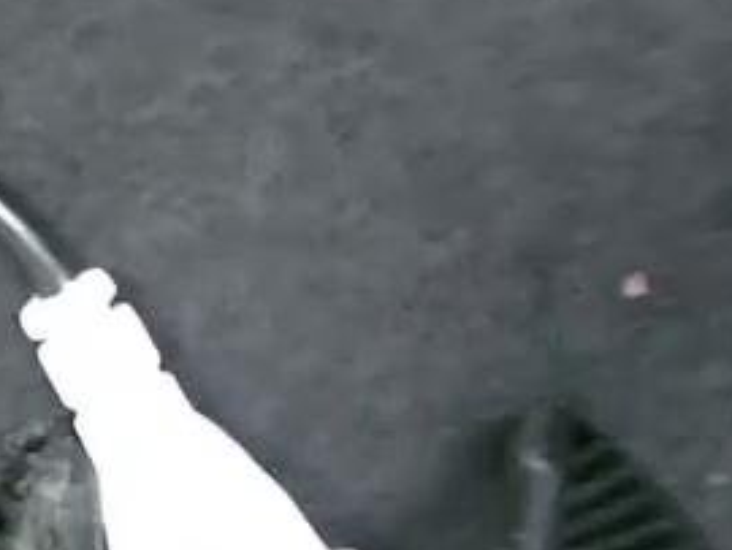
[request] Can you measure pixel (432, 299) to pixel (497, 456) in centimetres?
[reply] roughly 2.0 cm
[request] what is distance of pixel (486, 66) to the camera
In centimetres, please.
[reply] roughly 10.9 cm
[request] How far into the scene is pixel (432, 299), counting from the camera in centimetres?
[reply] roughly 11.8 cm
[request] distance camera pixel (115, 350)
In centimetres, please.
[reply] roughly 11.4 cm
